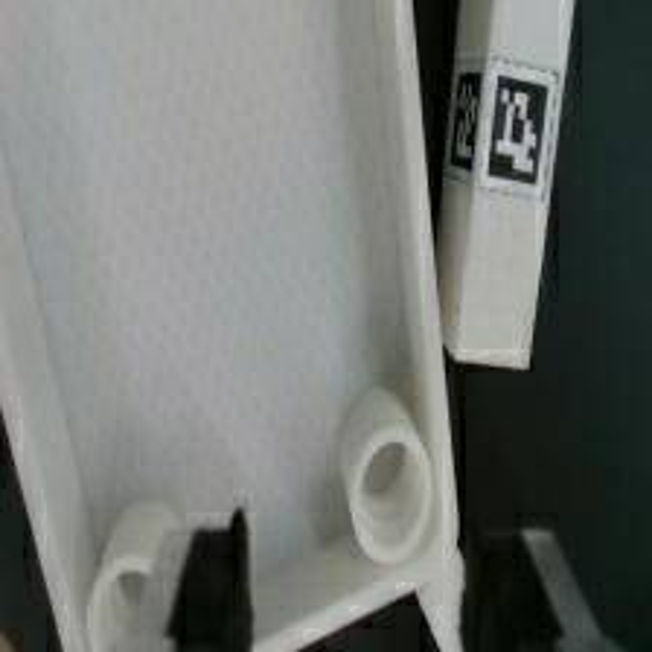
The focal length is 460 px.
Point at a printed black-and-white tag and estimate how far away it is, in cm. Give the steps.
Position in the image: (519, 120)
Opposite edges: (481, 124), (550, 131)
Apparent size = √((550 - 481)² + (131 - 124)²) = 69 px
Physical size ≈ 2.7 cm
Depth = focal length · physical size / apparent size = 460 · 2.7 / 69 = 18.0 cm
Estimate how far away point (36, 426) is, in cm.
16.6
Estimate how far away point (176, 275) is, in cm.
18.6
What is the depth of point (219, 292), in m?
0.19
